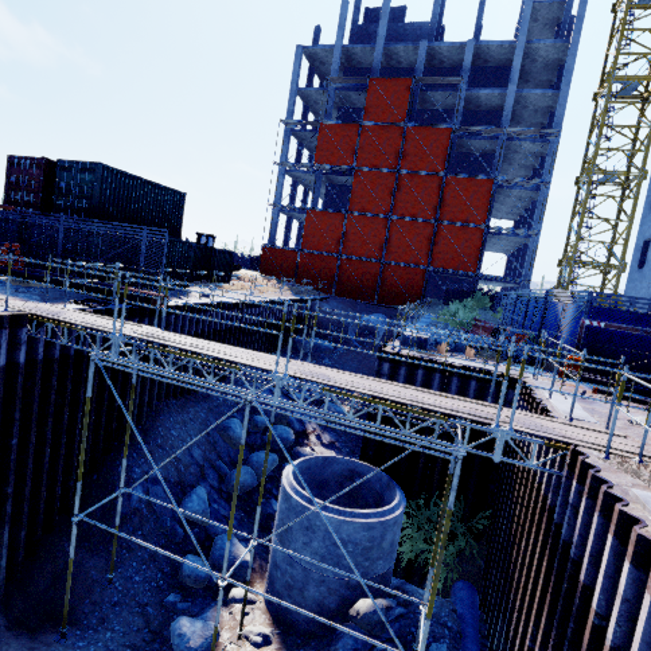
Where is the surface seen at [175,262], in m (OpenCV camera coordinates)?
(-7.66, -3.22, 21.27)

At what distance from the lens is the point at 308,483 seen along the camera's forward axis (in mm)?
13422

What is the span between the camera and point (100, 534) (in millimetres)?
12828

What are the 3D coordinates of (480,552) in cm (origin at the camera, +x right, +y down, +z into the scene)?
(440, 646, 1292)

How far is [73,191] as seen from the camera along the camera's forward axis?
17.8 m

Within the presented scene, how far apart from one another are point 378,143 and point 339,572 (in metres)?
36.0

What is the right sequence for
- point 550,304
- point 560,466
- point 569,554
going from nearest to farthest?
1. point 569,554
2. point 560,466
3. point 550,304

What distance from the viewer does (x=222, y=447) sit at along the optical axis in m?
17.5

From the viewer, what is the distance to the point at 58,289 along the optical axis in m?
14.0

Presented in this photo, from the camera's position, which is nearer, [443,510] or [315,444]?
[443,510]

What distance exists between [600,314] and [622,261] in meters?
14.0

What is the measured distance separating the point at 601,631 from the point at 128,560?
11918 millimetres

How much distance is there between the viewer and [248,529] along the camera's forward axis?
15211 mm

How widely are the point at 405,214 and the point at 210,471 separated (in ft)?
95.1

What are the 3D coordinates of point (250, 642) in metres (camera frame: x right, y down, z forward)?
(-1.87, 7.73, 10.74)

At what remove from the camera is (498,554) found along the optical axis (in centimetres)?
1090

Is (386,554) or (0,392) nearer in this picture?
(0,392)

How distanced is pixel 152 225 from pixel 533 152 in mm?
34752

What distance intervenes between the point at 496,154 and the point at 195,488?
118ft

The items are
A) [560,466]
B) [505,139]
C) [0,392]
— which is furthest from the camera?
[505,139]

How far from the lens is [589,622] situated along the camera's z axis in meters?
5.34

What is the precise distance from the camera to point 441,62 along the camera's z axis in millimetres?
41184
